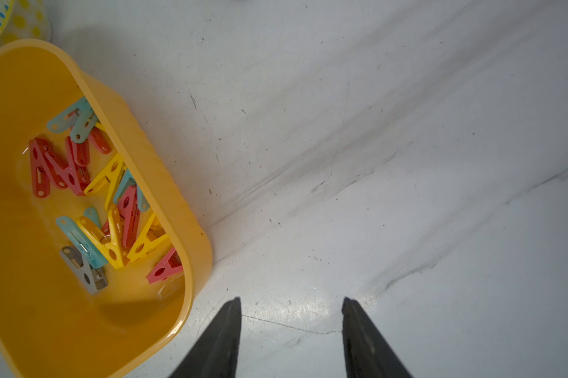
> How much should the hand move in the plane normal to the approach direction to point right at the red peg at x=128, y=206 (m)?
0.159 m left, then 0.026 m down
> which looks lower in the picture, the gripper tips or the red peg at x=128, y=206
The gripper tips
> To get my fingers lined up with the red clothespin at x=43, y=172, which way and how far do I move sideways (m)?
0.261 m left
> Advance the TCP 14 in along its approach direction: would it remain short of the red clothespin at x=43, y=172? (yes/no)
No
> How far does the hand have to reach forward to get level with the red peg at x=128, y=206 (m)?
0.120 m
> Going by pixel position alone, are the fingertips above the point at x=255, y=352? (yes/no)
Yes
